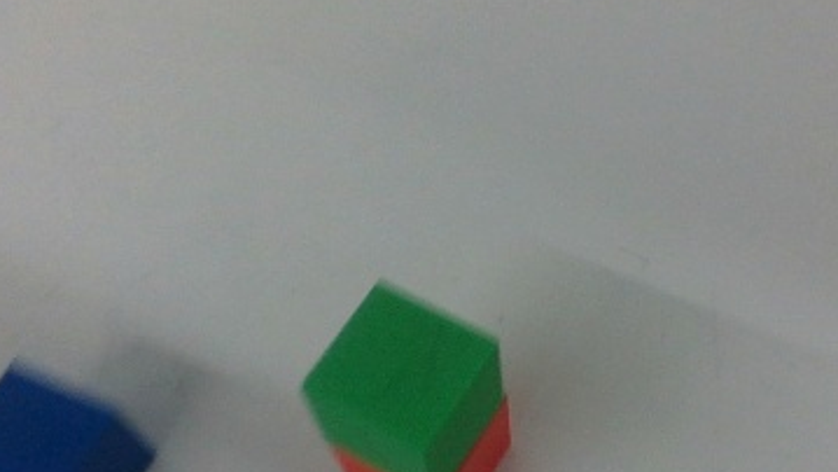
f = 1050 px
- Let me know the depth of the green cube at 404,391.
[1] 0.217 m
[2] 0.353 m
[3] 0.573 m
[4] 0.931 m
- 2
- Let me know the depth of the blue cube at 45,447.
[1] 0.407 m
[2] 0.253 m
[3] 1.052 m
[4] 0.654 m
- 1
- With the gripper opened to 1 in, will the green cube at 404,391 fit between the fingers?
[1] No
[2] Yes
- 1
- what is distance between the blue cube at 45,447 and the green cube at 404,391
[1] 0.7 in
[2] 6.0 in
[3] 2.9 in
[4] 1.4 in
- 2
